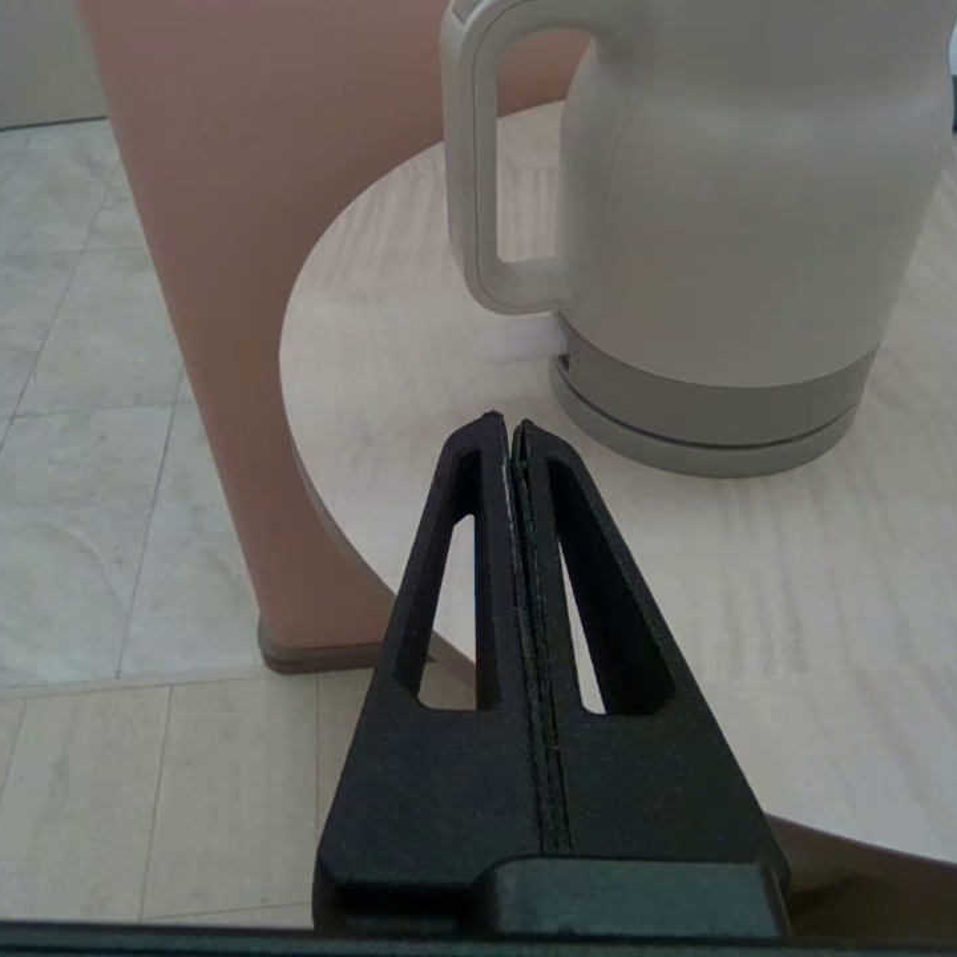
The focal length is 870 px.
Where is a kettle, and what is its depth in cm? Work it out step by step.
Position in the image: (735, 226)
Edges: (449, 239), (916, 239)
Size in pixels = 916 - 449 = 467 px
Physical size ~ 16.7 cm
Distance = focal length * physical size / size in pixels = 870 * 16.7 / 467 = 31.1 cm
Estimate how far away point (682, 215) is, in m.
0.293
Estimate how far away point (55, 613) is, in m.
1.229
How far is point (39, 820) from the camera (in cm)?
102.4
